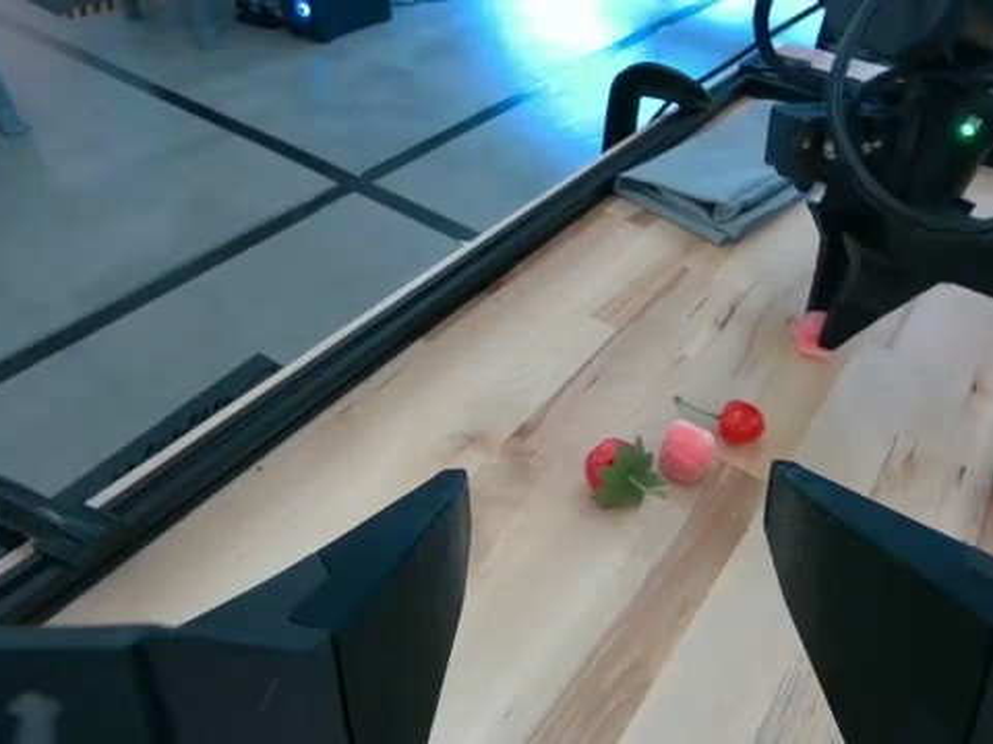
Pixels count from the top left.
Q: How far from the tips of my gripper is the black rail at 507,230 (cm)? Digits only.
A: 39.9
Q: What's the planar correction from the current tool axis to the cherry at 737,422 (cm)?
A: 8.9 to the right, 9.1 down
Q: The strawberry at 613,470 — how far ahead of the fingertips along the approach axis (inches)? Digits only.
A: 7.6
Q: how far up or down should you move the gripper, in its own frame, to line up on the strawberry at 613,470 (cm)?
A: 9.7 down
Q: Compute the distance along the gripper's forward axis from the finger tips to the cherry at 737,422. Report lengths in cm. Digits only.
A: 23.7
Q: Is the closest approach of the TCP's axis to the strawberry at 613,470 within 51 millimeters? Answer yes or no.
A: No.
